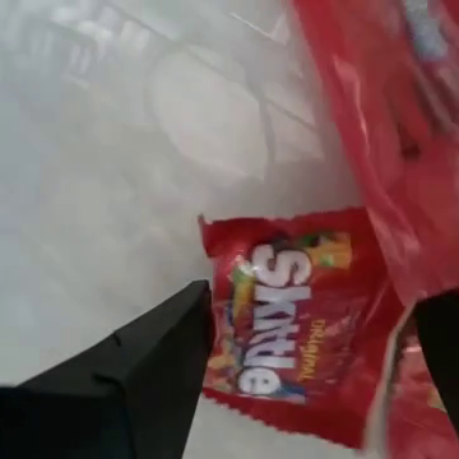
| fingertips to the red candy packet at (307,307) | 11 millimetres |
